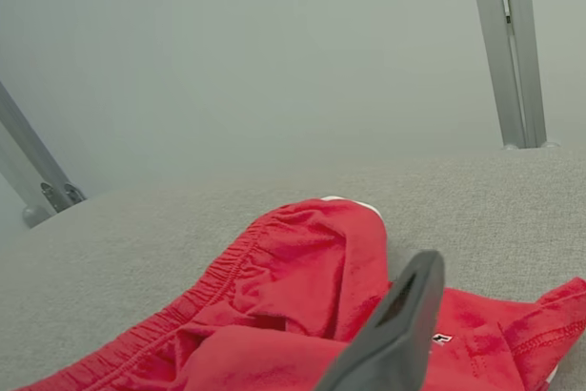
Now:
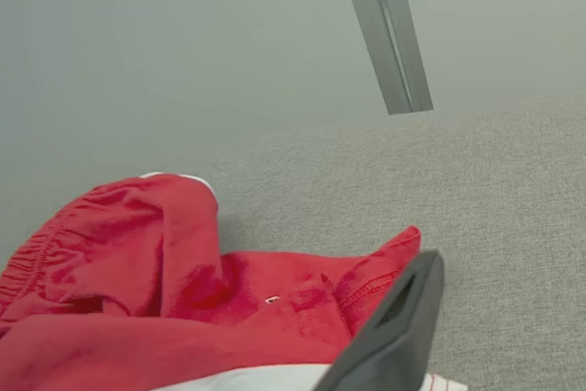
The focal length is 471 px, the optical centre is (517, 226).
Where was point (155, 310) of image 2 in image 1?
[331, 336]
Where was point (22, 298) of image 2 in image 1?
[213, 305]
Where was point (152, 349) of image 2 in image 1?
hidden
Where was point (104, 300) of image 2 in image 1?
[287, 320]
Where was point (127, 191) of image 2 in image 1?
[311, 213]
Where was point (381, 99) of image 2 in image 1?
[498, 129]
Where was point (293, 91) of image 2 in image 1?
[417, 116]
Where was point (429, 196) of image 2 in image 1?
[575, 241]
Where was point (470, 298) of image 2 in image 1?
out of view
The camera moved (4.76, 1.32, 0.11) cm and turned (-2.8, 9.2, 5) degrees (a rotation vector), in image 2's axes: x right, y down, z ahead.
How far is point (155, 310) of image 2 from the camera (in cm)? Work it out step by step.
In image 1: (331, 336)
Lens distortion: too large to triangulate
Depth by eye ≈ 22.8 cm
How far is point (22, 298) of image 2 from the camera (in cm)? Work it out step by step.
In image 1: (213, 305)
Lens distortion: too large to triangulate
Depth by eye ≈ 22.6 cm
